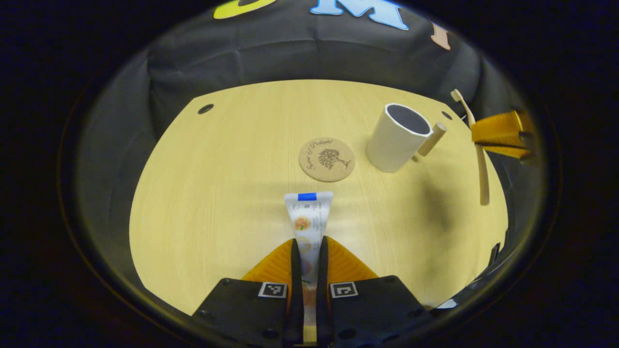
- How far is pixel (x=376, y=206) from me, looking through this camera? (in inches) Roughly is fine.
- 9 inches
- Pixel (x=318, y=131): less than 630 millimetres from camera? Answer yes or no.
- Yes
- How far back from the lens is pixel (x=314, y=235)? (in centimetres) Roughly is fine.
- 12 centimetres
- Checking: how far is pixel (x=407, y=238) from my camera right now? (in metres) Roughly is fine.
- 0.20 metres
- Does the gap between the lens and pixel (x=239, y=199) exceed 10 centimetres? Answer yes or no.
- Yes
